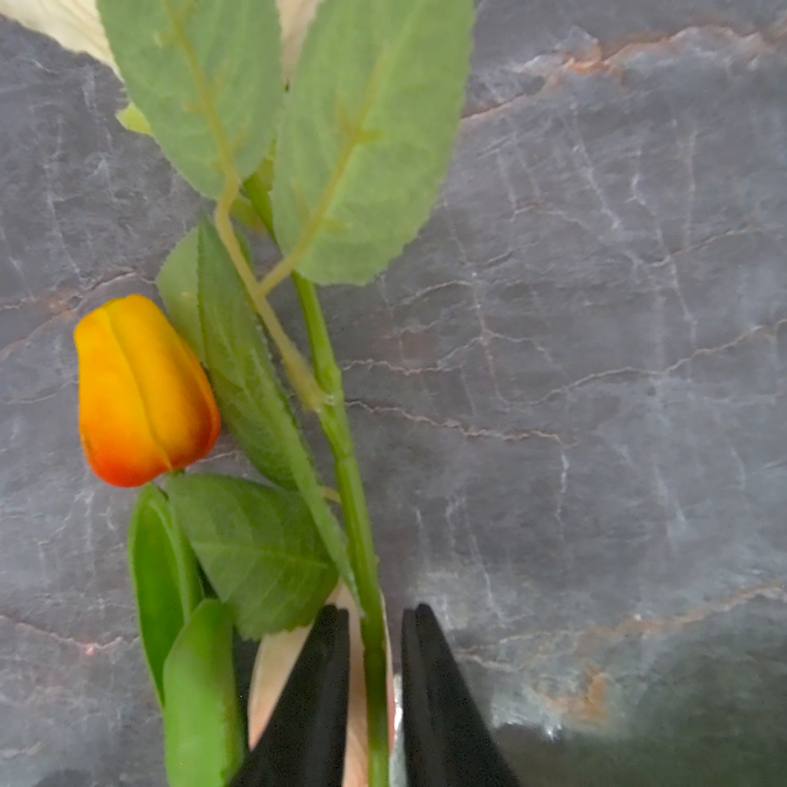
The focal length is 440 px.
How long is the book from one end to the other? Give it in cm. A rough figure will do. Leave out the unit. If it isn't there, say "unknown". unknown
Give a pixel on the orange tulip, and its distance along the optical axis in cm. If it isn't there, say "unknown". (140, 392), 10 cm
